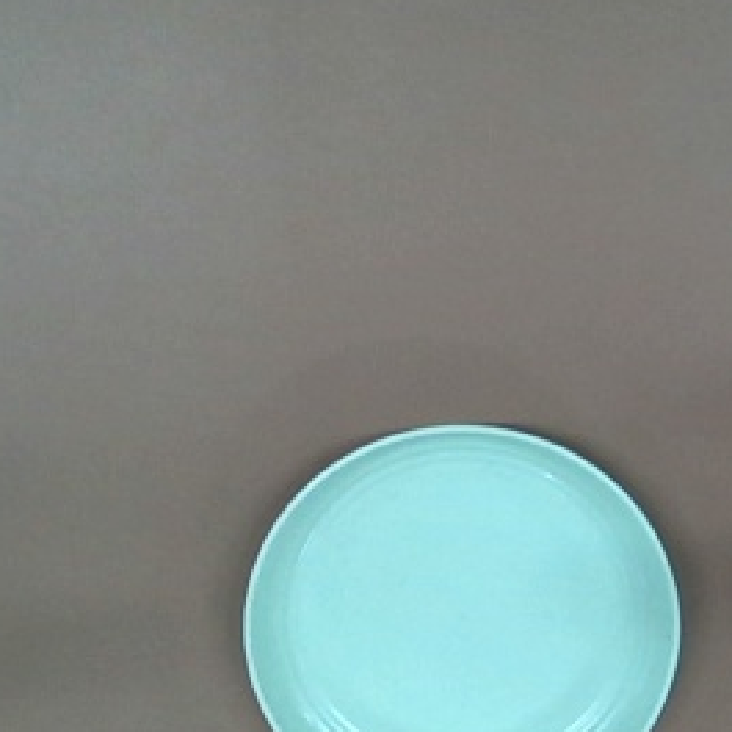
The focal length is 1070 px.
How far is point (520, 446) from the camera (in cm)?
48.3
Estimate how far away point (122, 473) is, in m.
0.493
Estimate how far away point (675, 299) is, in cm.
47.8
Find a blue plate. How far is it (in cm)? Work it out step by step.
Location: (465, 595)
Endpoints: (247, 628), (678, 628)
Size in pixels = 678 - 247 = 431 px
Physical size ~ 19.9 cm
Depth = focal length * physical size / size in pixels = 1070 * 19.9 / 431 = 49.4 cm
